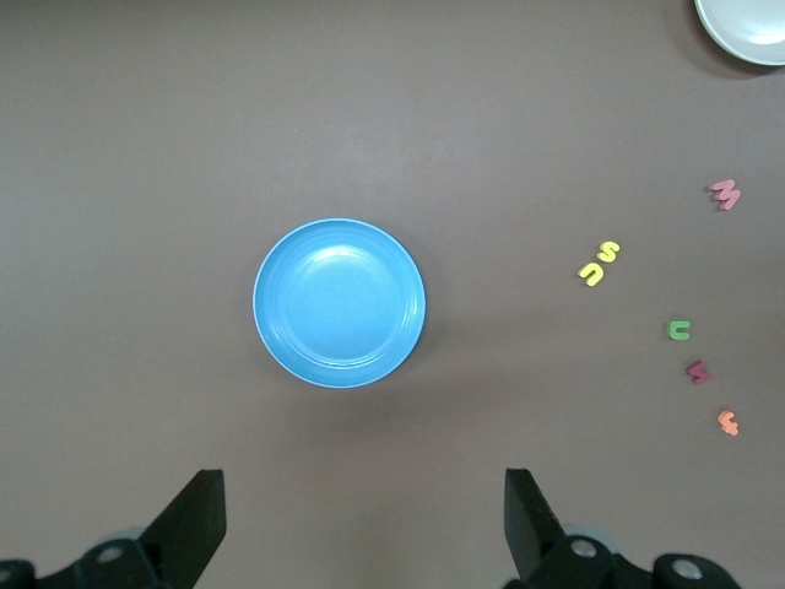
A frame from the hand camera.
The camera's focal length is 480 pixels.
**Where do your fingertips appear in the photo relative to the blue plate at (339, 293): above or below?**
Below.

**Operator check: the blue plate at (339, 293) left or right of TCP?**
Left.

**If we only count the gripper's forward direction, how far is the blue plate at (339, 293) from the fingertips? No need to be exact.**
40cm.

